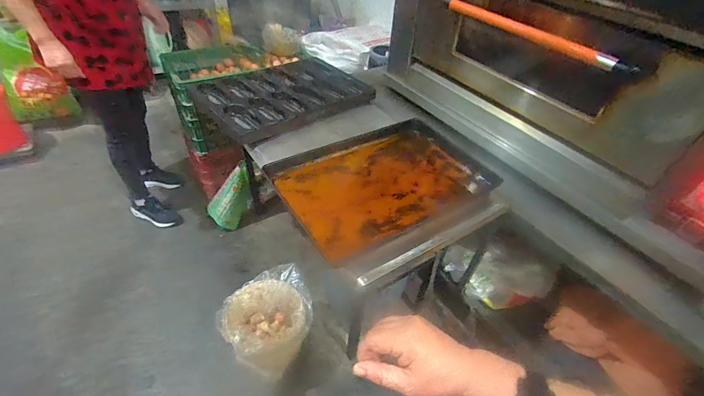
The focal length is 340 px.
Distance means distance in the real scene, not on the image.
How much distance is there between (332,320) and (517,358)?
0.781m

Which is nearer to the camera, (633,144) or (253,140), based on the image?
(633,144)

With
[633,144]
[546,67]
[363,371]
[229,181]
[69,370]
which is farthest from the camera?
[229,181]

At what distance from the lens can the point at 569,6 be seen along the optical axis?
85.9 centimetres

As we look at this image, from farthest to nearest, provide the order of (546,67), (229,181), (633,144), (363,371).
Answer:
(229,181) → (546,67) → (633,144) → (363,371)

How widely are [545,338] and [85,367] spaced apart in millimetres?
1722

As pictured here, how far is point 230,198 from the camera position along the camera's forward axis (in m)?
1.742

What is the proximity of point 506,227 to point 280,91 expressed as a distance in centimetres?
105.3

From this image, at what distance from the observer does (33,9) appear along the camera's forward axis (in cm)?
115.3

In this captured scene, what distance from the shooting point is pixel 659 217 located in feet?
3.041

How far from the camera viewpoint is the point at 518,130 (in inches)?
45.55

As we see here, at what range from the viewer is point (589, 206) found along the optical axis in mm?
1020

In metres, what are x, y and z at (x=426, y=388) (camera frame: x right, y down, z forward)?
(0.073, 0.185, 0.322)

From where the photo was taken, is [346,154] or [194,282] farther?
[194,282]

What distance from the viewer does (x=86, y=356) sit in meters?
1.292

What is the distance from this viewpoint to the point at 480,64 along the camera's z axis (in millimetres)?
1178

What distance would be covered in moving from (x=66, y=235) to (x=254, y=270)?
89.0 centimetres

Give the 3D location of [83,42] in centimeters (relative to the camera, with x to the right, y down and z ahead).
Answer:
(-98.7, -57.1, 131.4)

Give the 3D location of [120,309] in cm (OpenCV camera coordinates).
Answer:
(-92.7, 45.2, 139.8)

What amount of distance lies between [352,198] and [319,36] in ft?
4.379

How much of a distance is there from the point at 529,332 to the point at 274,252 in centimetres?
124.3

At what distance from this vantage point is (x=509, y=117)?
1160mm

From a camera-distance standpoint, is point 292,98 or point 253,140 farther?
point 292,98
